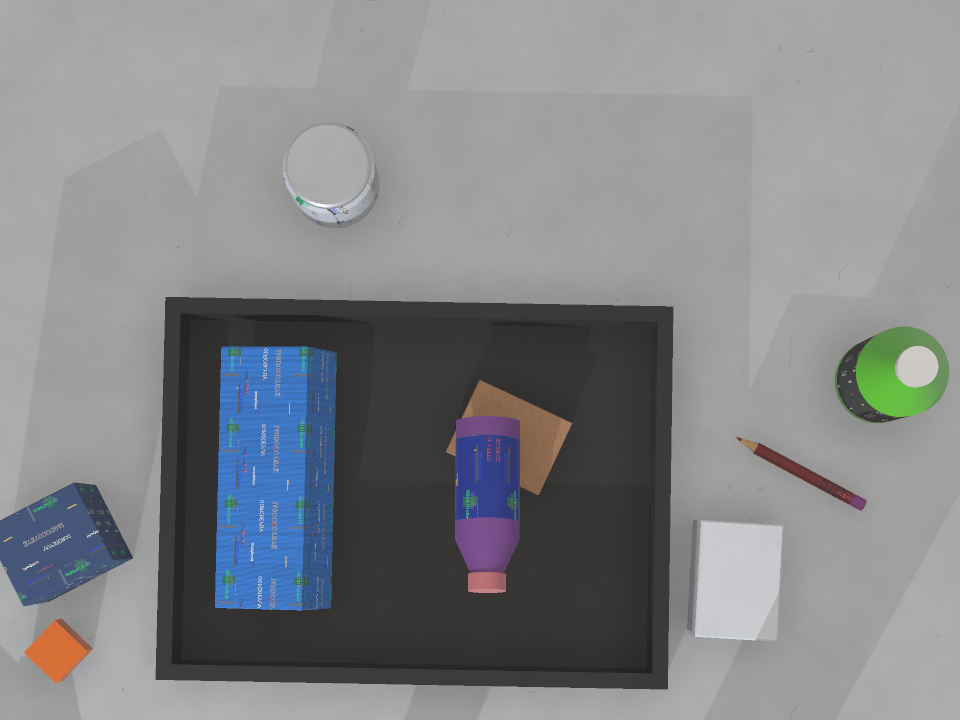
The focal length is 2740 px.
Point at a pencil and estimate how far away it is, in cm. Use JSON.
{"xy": [805, 474], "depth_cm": 221.2}
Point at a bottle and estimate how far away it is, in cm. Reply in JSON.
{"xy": [487, 498], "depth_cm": 213.1}
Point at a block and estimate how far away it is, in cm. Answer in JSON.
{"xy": [735, 580], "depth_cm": 213.2}
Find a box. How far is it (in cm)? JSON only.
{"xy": [60, 543], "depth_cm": 209.4}
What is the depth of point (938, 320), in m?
2.229
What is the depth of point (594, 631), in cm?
221.1
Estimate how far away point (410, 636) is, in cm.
221.0
